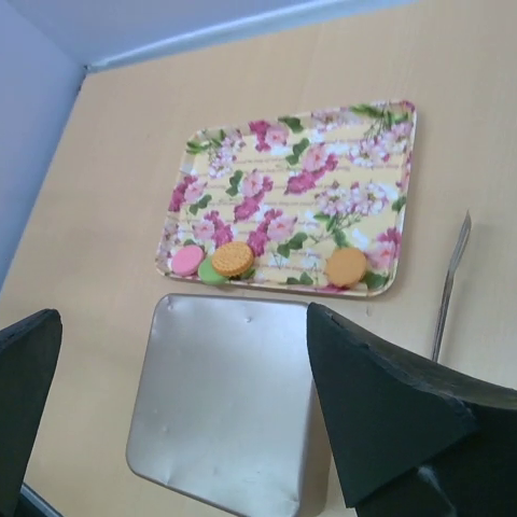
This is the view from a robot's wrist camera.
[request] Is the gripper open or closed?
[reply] The gripper is open.
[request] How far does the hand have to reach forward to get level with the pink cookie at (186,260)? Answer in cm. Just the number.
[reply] 25.7
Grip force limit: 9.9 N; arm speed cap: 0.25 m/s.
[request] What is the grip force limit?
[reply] The grip force limit is 9.9 N.
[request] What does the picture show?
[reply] A dark gripper is held over a light wooden surface with a floral tray of small round cookie-like items, a plain silver-grey rectangular object and a thin metal tool.
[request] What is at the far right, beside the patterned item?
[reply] It is a thin, pointed metal tool.
